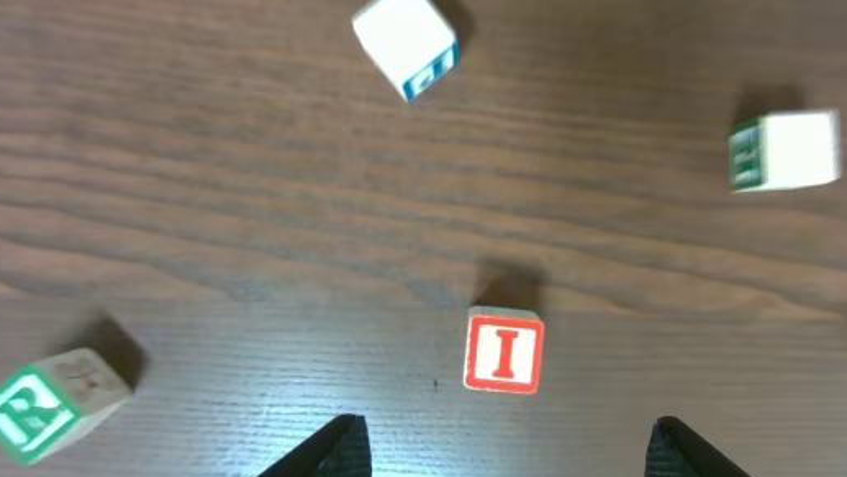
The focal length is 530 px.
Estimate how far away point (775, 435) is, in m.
0.255
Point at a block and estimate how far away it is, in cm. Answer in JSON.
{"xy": [64, 392], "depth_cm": 20.3}
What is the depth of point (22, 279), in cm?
22.8
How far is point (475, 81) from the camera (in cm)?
23.9
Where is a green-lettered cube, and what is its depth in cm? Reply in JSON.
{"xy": [785, 156], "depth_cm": 21.8}
